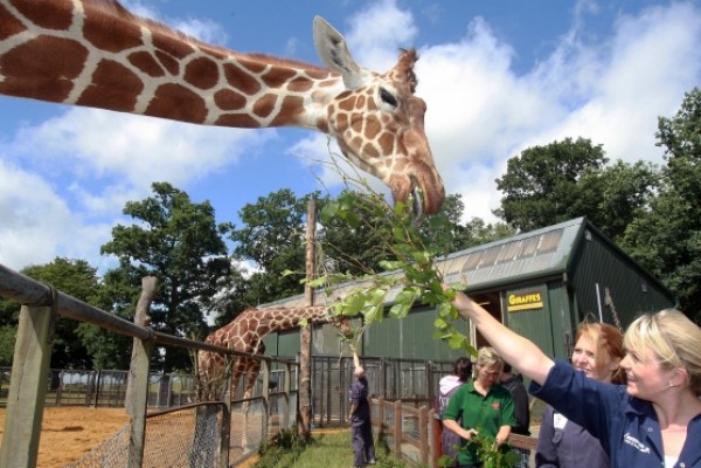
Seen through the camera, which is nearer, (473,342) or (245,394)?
(245,394)

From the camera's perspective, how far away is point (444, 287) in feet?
7.25

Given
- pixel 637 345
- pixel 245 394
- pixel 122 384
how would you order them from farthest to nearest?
1. pixel 122 384
2. pixel 245 394
3. pixel 637 345

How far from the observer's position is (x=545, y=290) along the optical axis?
596 inches

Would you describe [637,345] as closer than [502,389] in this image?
Yes

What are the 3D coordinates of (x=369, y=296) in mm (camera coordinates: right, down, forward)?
(82, 267, 2281)

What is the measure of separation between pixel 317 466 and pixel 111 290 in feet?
102

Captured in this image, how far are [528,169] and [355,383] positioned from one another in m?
39.7

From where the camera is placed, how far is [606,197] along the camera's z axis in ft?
116

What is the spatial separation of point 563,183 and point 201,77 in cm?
4021

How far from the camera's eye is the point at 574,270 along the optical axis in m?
15.2

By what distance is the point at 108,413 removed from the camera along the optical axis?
18438 millimetres

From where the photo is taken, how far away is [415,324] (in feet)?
63.0

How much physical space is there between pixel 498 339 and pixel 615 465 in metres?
0.64

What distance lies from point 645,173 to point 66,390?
111ft

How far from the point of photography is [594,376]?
2816mm

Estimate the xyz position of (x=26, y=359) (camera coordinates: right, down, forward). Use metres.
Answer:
(-0.96, 0.37, 1.58)

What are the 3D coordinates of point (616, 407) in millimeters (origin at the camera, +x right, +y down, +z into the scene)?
(1057, 690, 2125)

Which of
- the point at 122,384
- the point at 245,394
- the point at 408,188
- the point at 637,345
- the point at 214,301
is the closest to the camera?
the point at 637,345

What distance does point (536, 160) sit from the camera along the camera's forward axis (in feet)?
145

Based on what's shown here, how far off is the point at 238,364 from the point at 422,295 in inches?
345

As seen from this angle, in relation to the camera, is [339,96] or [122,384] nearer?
[339,96]

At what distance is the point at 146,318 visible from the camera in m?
14.6
